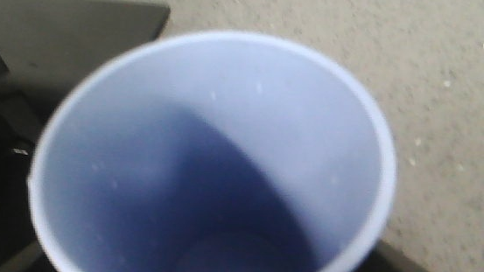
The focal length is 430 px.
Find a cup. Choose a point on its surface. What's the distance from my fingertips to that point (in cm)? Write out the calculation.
Where the fingertips would meet: pixel (209, 268), depth ≈ 11.7 cm
Cup: pixel (213, 177), depth ≈ 16.4 cm
Forward = object depth - fingertip depth = 16.4 - 11.7 = 4.7 cm
Right of the fingertips ≈ 0.2 cm
Down from the fingertips ≈ -2.2 cm
Straight-line distance = sqrt(forward^2 + right^2 + down^2) = sqrt(4.7^2 + 0.2^2 + (-2.2)^2) = 5.2 cm
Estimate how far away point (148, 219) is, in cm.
15.3
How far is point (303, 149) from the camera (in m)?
0.13
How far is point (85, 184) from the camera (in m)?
0.11
